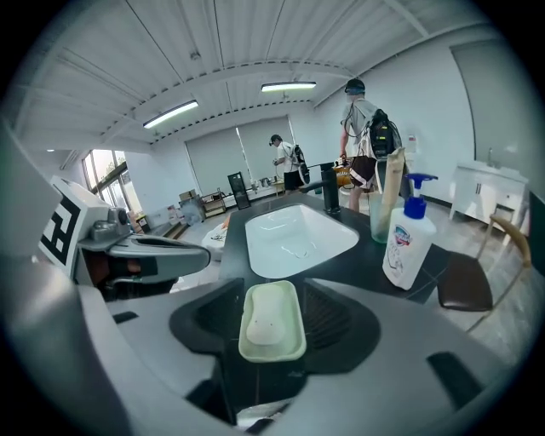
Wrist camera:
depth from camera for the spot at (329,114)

3.02m.

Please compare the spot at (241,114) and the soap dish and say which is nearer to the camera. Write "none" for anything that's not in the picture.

The soap dish.

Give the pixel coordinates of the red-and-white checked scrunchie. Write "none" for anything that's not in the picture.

none

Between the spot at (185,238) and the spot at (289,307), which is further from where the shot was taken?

The spot at (185,238).

